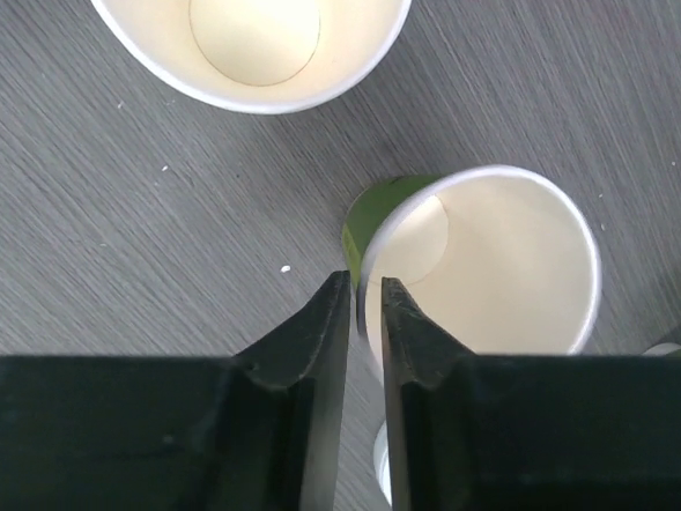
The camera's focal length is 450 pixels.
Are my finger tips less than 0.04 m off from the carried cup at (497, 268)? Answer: no
